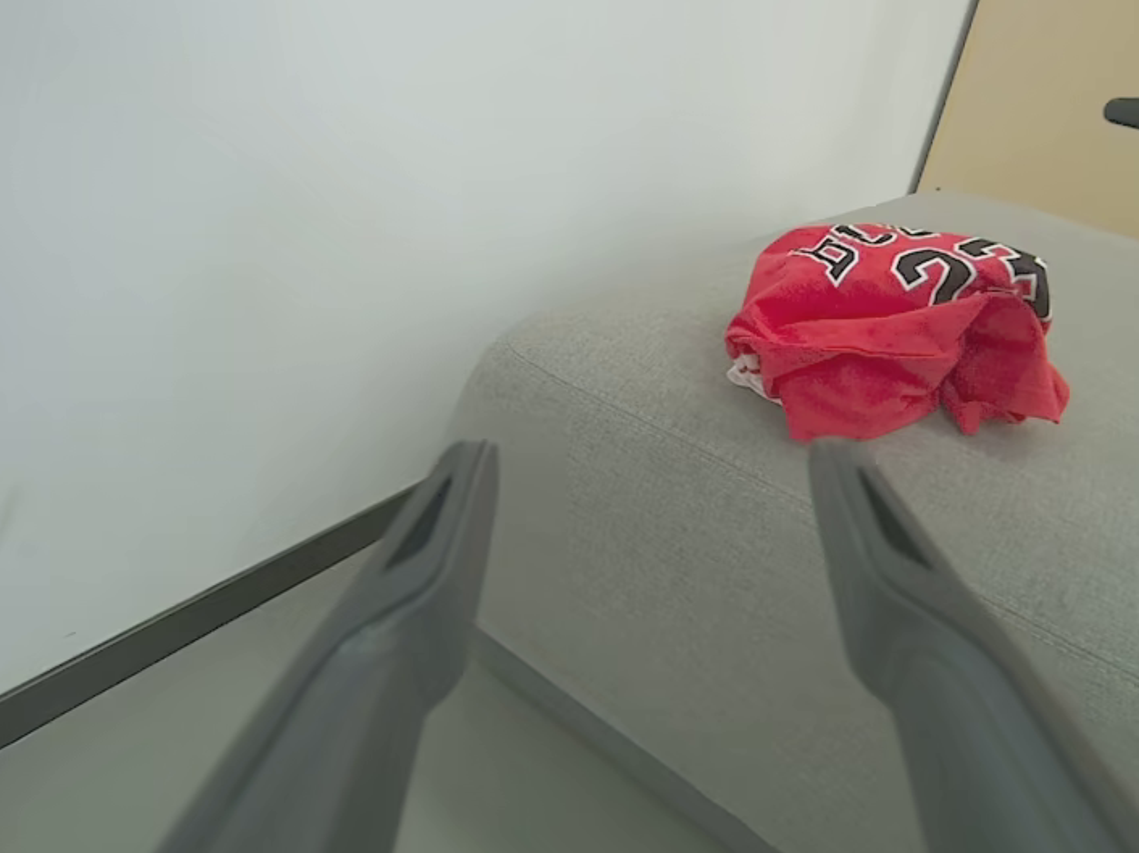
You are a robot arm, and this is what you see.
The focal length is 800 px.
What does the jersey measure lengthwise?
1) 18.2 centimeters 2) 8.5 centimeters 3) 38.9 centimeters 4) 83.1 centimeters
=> 1)
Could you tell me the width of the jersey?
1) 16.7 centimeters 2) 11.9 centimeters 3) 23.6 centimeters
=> 2)
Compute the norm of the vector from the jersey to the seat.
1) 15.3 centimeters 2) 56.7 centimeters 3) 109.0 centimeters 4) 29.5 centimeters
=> 1)
